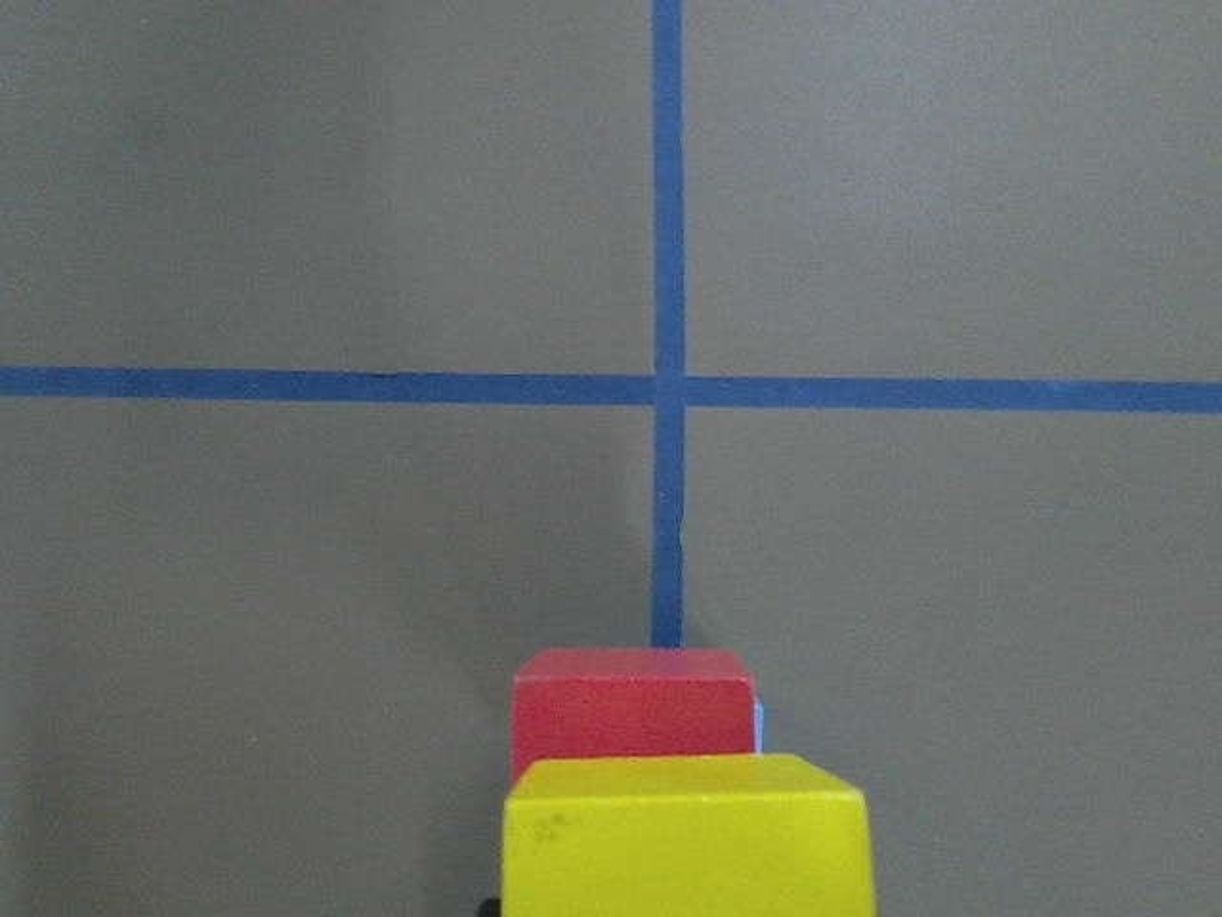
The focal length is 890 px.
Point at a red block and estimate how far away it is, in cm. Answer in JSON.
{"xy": [631, 709], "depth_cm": 18.3}
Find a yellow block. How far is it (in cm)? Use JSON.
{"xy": [686, 837], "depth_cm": 13.2}
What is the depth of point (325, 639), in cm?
28.5
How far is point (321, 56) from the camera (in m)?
0.303
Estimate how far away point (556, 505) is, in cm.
28.6
